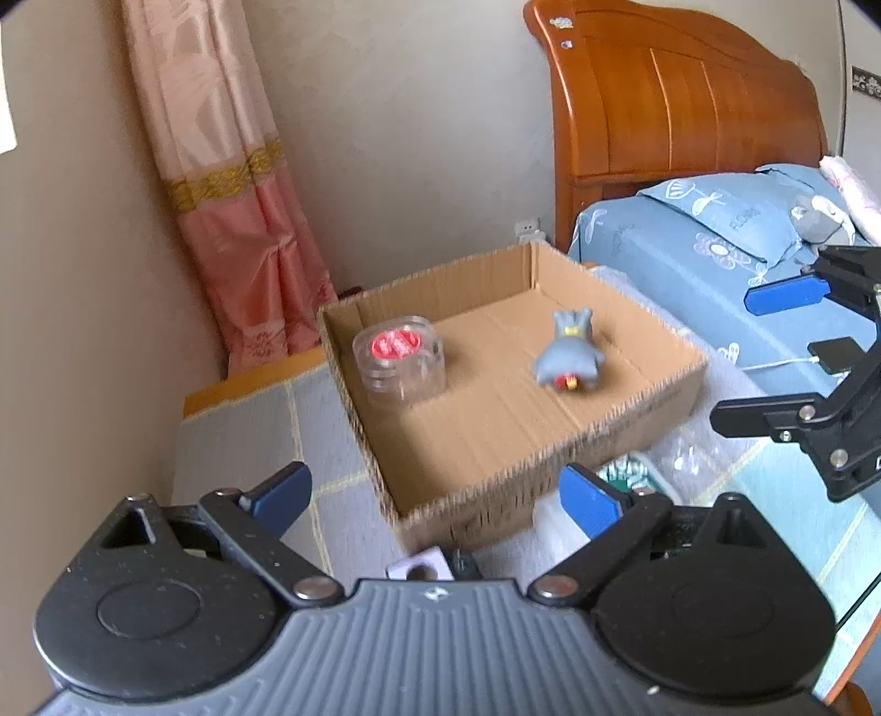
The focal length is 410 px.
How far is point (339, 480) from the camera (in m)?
0.316
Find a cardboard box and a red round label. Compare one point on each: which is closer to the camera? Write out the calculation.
Cardboard box: at (460, 466), depth ≈ 29.5 cm
Red round label: at (396, 344), depth ≈ 34.8 cm
Comparison: 29.5 < 34.8
Answer: cardboard box
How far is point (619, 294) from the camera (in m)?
0.332
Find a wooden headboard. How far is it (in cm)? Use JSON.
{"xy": [659, 93], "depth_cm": 84.3}
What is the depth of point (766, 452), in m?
0.266
